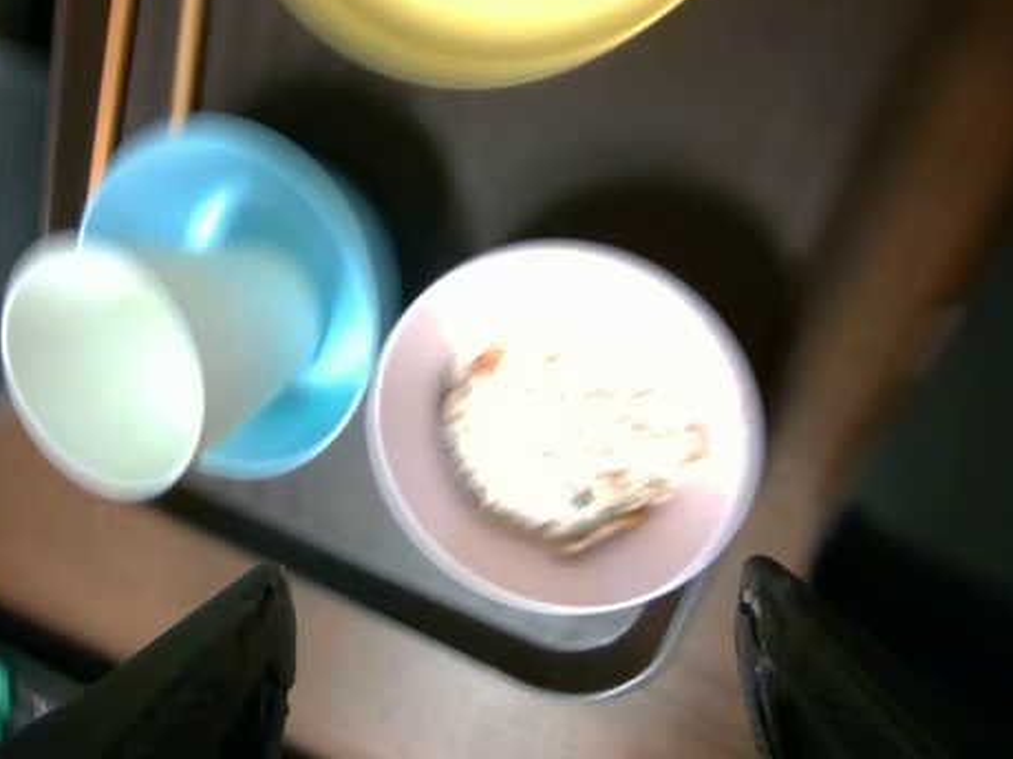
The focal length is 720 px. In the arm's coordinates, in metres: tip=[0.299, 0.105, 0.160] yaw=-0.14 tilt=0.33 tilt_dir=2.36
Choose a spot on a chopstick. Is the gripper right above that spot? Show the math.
Chopstick: at (107, 115)
Spot straight below the gripper: (625, 359)
Error right in the image: about -0.210 m
Error up in the image: about 0.084 m
Image right, in the arm's axes = (cos(yaw), sin(yaw)) = (cos(-0.14), sin(-0.14)) = (0.990, -0.140)
Image up, in the arm's axes = (-sin(yaw), cos(yaw)) = (0.140, 0.990)
Move = error right * image right + error up * image up = -0.210 * (0.990, -0.140) + 0.084 * (0.140, 0.990) = (-0.196, 0.113) m
Goal = tip + move = (0.299, 0.105) + (-0.196, 0.113) = (0.103, 0.218) m
Distance to move = sqrt((-0.196)^2 + 0.113^2) = 0.226 m
Lined up (within 0.02 m)? 0.226 >= 0.02, so no
